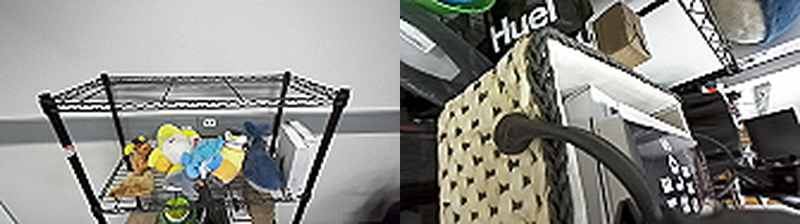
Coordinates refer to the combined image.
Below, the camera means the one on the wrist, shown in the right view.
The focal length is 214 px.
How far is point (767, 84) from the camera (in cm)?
194.3
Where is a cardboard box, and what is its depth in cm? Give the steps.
Location: (620, 29)
Edges: (601, 15), (645, 59)
Apparent size = sqrt((645 - 601)^2 + (59 - 15)^2) = 62 px
True size ≈ 19.6 cm
Distance from the camera = focal length * true size / apparent size = 214 * 19.6 / 62 = 67.7 cm
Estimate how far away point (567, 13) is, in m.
0.418
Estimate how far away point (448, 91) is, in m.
0.373
